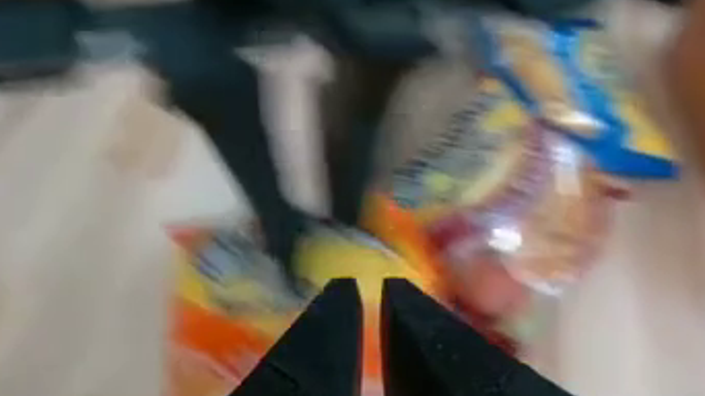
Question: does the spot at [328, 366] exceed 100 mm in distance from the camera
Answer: No.

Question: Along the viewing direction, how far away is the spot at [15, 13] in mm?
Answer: 156

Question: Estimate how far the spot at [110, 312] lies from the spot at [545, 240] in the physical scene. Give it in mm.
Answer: 209

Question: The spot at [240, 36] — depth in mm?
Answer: 180

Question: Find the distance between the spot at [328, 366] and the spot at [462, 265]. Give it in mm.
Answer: 268

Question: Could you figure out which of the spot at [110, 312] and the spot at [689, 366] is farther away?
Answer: spot at [689, 366]

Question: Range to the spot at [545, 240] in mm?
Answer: 336

